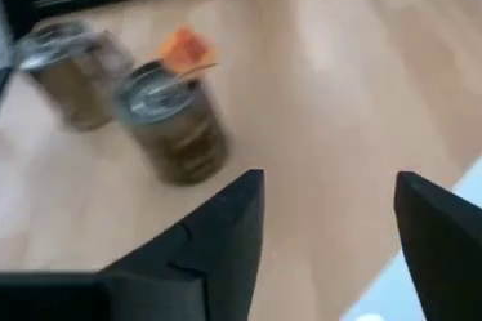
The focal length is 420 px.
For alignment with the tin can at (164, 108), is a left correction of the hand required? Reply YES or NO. YES
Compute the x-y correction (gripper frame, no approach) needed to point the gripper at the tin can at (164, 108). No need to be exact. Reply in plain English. In gripper coordinates, pointing the fingers straight at the tin can at (164, 108) calls for a shift of 0.11 metres left and 0.05 metres down.
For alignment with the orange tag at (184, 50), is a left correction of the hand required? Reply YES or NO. YES
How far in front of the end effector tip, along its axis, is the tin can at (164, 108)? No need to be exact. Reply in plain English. The tin can at (164, 108) lies ahead of the gripper tips, along the gripper axis, by 0.21 metres.
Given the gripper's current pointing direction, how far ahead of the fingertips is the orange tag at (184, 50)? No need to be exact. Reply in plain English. The gripper's remaining advance to be level with the orange tag at (184, 50) is 0.25 metres.
